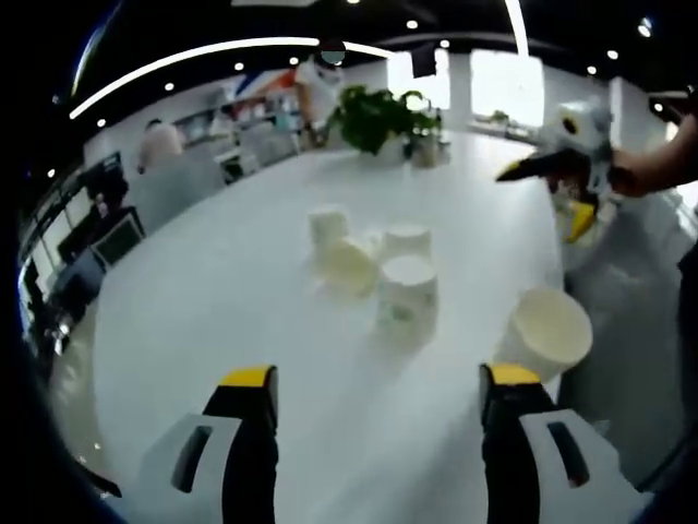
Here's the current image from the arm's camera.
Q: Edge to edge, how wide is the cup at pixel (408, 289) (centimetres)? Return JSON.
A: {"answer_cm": 5.6}
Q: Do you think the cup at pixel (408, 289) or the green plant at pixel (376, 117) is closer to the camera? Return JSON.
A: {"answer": "cup"}
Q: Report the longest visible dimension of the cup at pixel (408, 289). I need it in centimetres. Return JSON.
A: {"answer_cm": 8.2}
